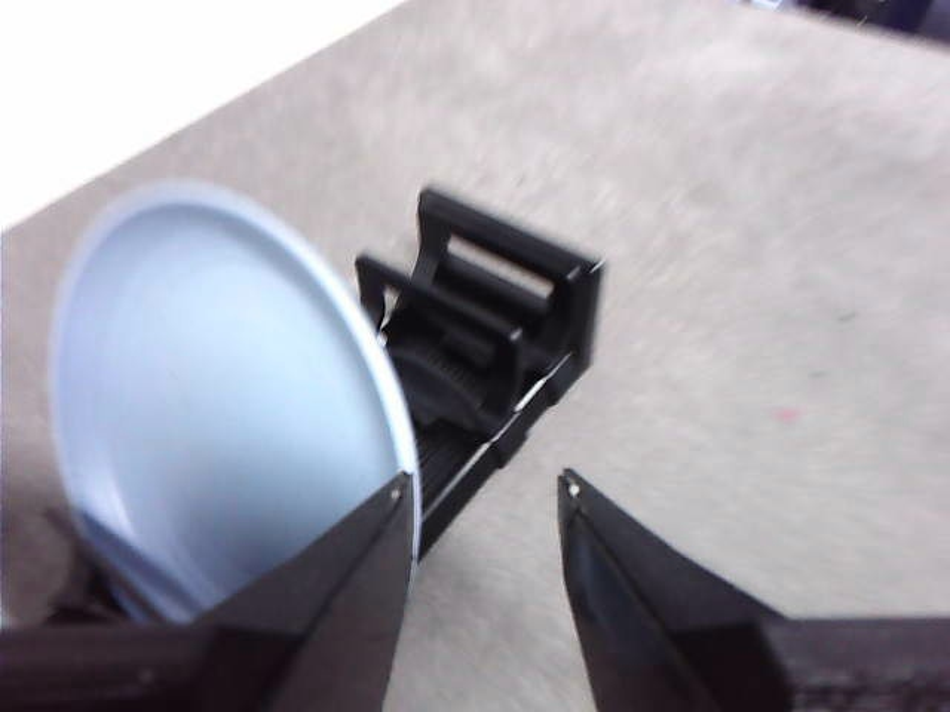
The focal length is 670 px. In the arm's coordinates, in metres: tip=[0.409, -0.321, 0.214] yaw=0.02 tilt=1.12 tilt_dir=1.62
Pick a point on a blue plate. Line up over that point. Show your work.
Blue plate: pixel (223, 393)
Where the gripper would land: below the picture
Gap right in the picture: about -0.113 m
Gap up in the picture: about 0.108 m
Picture right, in the arm's axes = (cos(yaw), sin(yaw)) = (cos(0.02), sin(0.02)) = (1.000, 0.020)
Picture up, in the arm's axes = (-sin(yaw), cos(yaw)) = (-0.020, 1.000)
Move = gap right * picture right + gap up * picture up = -0.113 * (1.000, 0.020) + 0.108 * (-0.020, 1.000) = (-0.115, 0.106) m
New position = tip + move = (0.409, -0.321) + (-0.115, 0.106) = (0.294, -0.215) m
Distance to move = sqrt((-0.115)^2 + 0.106^2) = 0.156 m
Lined up to begin with (within 0.02 m)? 0.156 >= 0.02, so no
